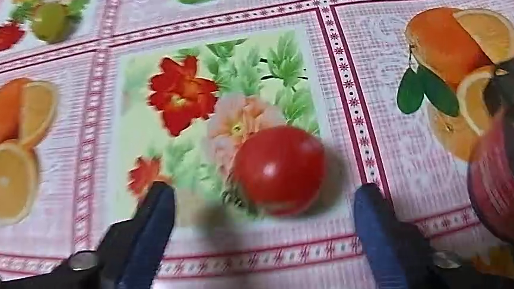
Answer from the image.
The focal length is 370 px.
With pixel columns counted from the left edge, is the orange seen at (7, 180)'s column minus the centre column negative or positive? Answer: negative
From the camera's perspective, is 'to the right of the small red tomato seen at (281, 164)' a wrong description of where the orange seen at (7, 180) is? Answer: yes
